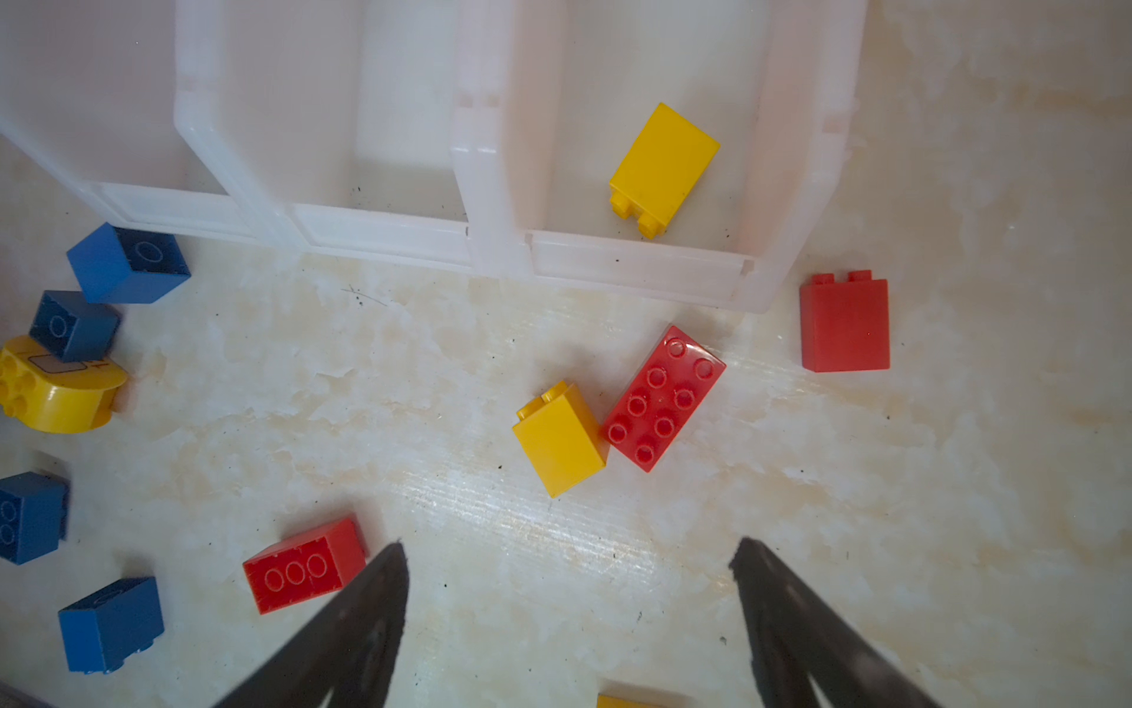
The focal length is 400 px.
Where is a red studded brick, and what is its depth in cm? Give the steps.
Pixel: (664, 399)
Opposite edges: (622, 453), (699, 345)
Size in the image = sqrt((699 - 622)**2 + (453 - 345)**2) = 133 px
Actual size ~ 6.4 cm
Distance from the camera = focal length * actual size / size in the image = 400 * 6.4 / 133 = 19.2 cm
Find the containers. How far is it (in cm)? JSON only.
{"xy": [378, 237], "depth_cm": 19.3}
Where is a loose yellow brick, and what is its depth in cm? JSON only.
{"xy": [561, 438], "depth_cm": 19.3}
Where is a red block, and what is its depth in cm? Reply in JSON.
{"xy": [844, 325], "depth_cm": 18.3}
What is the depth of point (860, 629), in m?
0.20
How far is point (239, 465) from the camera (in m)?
0.26
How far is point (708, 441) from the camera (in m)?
0.21
